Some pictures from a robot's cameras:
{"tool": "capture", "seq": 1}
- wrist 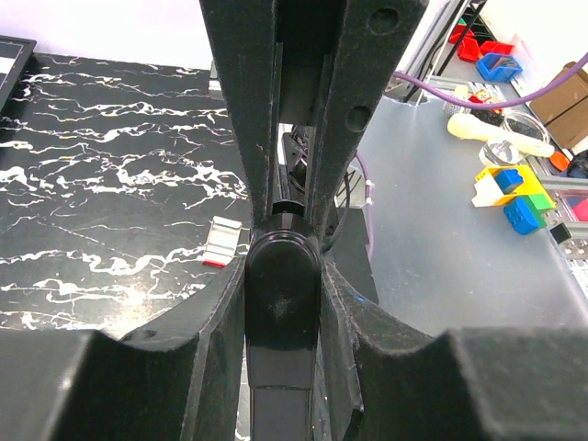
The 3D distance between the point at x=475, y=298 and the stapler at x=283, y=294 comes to 51.6 cm.
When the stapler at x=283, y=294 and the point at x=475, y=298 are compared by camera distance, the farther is the point at x=475, y=298.
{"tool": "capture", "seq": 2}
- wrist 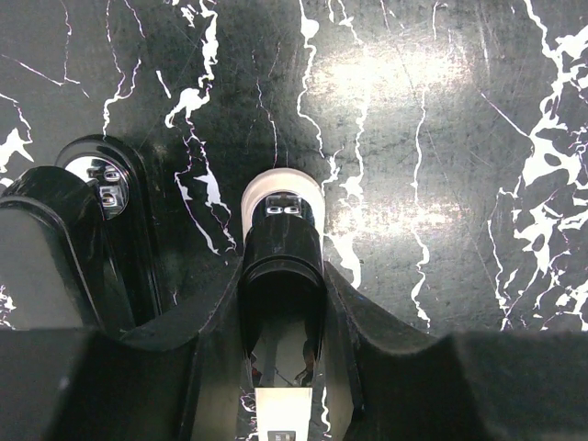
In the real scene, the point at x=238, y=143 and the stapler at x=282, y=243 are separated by 6.2 cm, point to point.
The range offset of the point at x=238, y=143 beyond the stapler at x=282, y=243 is 4.1 cm.
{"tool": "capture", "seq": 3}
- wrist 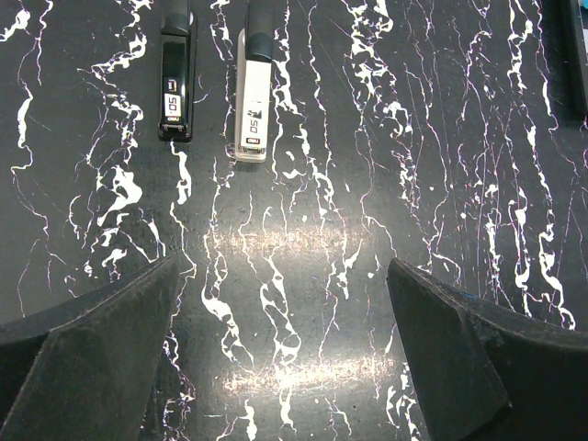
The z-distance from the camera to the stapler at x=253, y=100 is 33.4 cm.
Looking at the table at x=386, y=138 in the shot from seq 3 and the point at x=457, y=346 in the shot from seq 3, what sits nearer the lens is the point at x=457, y=346 in the shot from seq 3.
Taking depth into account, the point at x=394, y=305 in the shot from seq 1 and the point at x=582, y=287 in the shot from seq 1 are 36.8 cm apart.
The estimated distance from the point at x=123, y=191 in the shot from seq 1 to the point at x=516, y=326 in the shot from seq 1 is 61.0 cm.
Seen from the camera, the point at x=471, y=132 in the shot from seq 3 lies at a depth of 43.4 cm.
